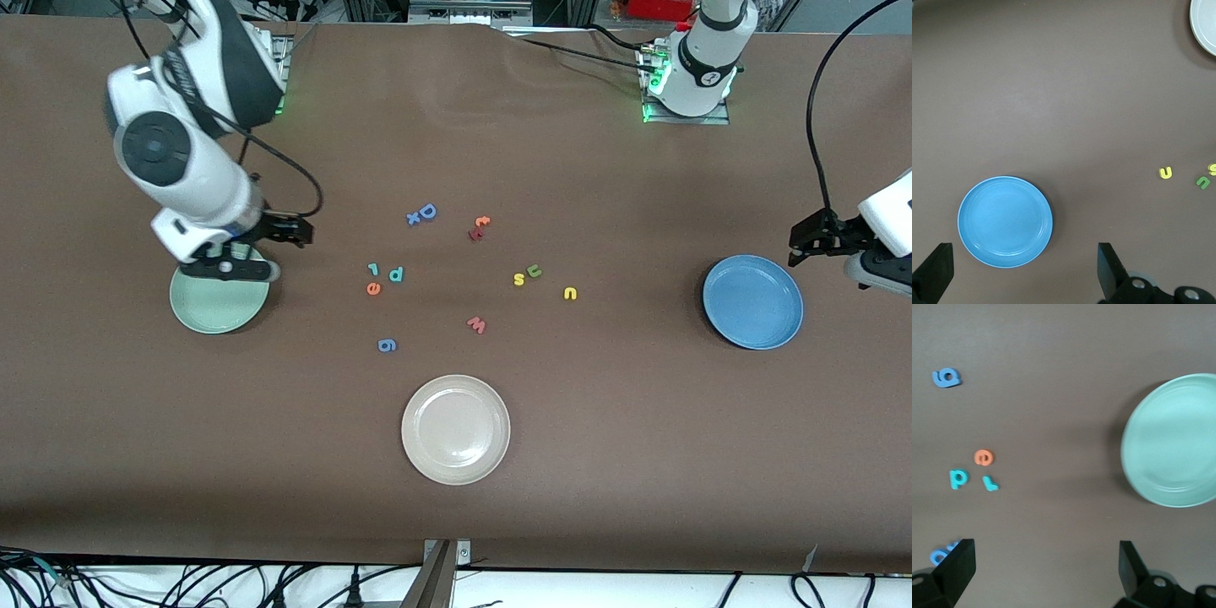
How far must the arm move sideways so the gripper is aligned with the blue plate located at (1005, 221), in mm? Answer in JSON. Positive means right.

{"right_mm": -69}

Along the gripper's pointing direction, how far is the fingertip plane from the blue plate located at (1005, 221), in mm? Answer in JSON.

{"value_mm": 356}

